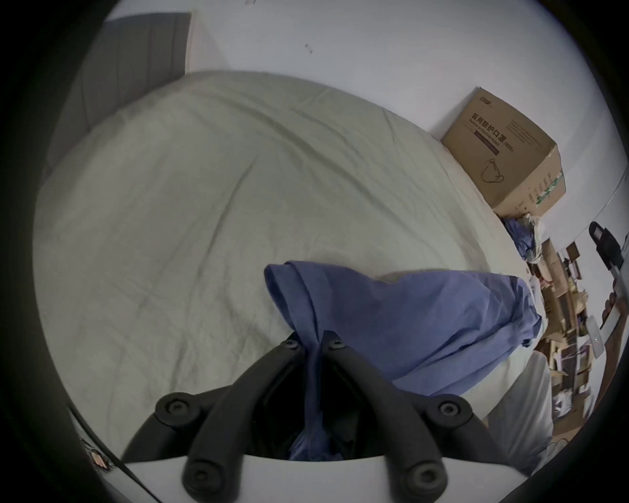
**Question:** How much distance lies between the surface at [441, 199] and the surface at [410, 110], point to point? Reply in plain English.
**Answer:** The 3D distance between the surface at [441, 199] and the surface at [410, 110] comes to 33 inches.

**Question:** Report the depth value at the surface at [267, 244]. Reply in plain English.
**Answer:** The estimated depth of the surface at [267, 244] from the camera is 7 inches.

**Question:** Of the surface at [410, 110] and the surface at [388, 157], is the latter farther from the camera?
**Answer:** no

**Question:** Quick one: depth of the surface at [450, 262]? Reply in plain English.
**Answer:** The surface at [450, 262] appears at a camera distance of 10 inches.

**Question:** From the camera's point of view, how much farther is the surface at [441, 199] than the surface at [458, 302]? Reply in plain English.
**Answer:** In this image, the surface at [441, 199] is behind the surface at [458, 302] by roughly 6 inches.

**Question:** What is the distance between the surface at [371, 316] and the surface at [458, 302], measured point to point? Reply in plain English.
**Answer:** From the surface at [371, 316] to the surface at [458, 302] it is 5 inches.

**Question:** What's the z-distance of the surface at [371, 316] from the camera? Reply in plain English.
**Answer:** The z-distance from the camera to the surface at [371, 316] is 6 inches.

